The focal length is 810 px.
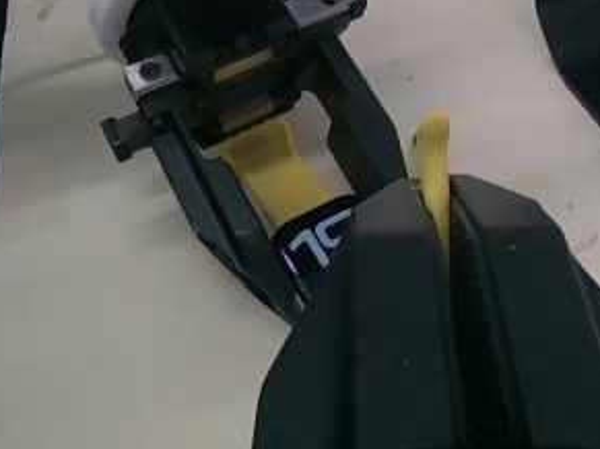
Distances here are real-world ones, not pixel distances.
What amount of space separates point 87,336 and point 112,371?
17 mm

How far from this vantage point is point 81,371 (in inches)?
9.19

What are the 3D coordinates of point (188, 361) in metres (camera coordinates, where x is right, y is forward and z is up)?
(-0.030, 0.228, -0.037)

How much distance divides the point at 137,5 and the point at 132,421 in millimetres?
112

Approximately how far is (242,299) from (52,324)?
57mm

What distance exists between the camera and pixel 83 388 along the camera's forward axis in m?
0.230

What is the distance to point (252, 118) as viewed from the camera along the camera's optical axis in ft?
0.854

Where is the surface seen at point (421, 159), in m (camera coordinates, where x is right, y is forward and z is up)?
(0.013, 0.086, 0.007)

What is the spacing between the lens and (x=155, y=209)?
10.88 inches

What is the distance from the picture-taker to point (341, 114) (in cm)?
24.1

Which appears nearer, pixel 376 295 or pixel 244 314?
pixel 376 295

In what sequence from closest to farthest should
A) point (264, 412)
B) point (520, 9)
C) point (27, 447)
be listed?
point (264, 412), point (27, 447), point (520, 9)

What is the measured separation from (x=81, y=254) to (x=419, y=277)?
21.2 centimetres

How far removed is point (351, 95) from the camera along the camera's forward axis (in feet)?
0.792

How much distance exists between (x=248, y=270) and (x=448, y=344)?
15.8cm

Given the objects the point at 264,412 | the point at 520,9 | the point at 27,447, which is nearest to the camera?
the point at 264,412

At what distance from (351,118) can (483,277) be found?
0.170 m

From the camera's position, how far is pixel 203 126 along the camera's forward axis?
0.819ft

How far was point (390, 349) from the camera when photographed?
6.6 cm

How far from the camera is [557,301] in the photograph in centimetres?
6.9

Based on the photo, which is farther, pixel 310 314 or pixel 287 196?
pixel 287 196

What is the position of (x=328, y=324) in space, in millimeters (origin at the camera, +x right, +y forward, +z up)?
(3, 73, -9)

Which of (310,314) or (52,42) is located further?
(52,42)
